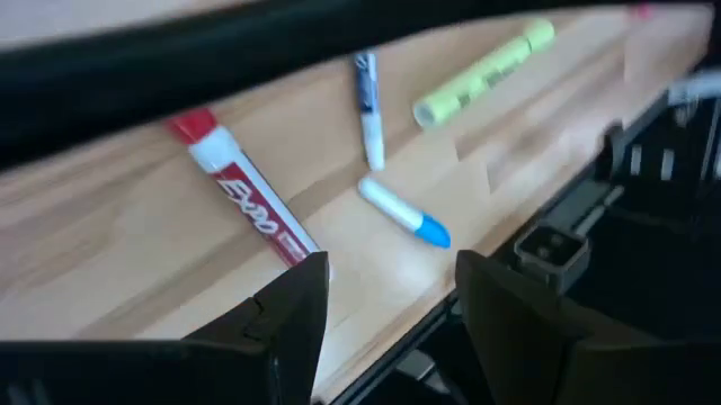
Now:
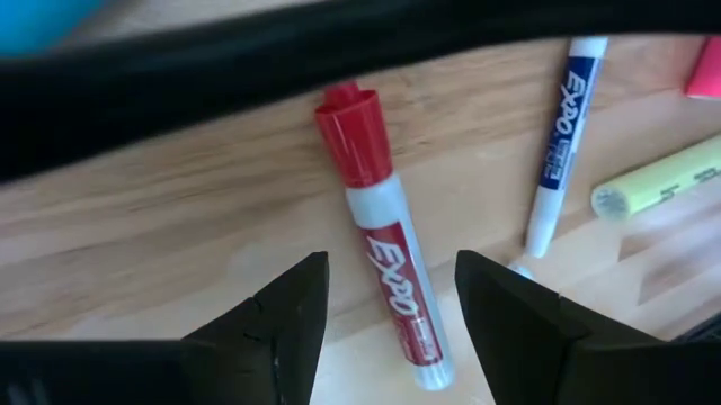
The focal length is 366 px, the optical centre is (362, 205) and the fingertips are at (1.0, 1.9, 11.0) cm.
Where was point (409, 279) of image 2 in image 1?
[261, 204]
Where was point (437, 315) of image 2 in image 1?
[301, 229]
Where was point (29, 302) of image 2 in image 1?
out of view
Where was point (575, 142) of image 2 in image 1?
[372, 73]
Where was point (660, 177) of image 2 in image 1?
[458, 87]
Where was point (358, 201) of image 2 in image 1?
[198, 154]
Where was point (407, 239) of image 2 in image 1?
[246, 173]
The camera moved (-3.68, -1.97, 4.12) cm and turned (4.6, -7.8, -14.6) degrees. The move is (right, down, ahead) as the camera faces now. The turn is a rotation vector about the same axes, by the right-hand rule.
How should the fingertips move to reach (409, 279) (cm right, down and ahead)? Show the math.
Same point in image 1: (261, 204)
Lens distortion: small
With the camera's turn undone = (261, 204) rotated by (-4.6, 7.8, 14.6) degrees = (312, 214)
Shift in x = 312 - 409 = -97 px
Pixels from centre = 312 - 362 = -50 px
Depth = (focal length * move right - pixels from centre * move ahead) / shift = (366 * (-3.68) - (-50) * 4.12) / (-97) = (-1346.88 - (-206)) / (-97) = -1140.88 / (-97) = 11.8 cm
Right of the camera = (x - centre x) * depth / focal length = (409 - 362) * 11.8 / 366 = 1.5 cm
Down from the camera = (y - centre y) * depth / focal length = (279 - 205) * 11.8 / 366 = 2.4 cm
Offset = (right, down, depth) - fingertips = (1.5, 2.4, 11.8) - (1.0, 1.9, 11.0) = (0.5, 0.5, 0.8) cm
Between the fingers? maybe
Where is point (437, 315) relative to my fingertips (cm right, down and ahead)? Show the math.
Same point in image 1: (301, 229)
Lens distortion: small
With the camera's turn undone = (301, 229) rotated by (-4.6, 7.8, 14.6) degrees = (343, 248)
Shift in x = 343 - 437 = -94 px
Pixels from centre = 343 - 362 = -19 px
Depth = (focal length * move right - pixels from centre * move ahead) / shift = (366 * (-3.68) - (-19) * 4.12) / (-94) = (-1346.88 - (-78.28)) / (-94) = -1268.6 / (-94) = 13.5 cm
Right of the camera = (x - centre x) * depth / focal length = (437 - 362) * 13.5 / 366 = 2.8 cm
Down from the camera = (y - centre y) * depth / focal length = (315 - 205) * 13.5 / 366 = 4.1 cm
Offset = (right, down, depth) - fingertips = (2.8, 4.1, 13.5) - (1.0, 1.9, 11.0) = (1.8, 2.2, 2.5) cm
Between the fingers? no
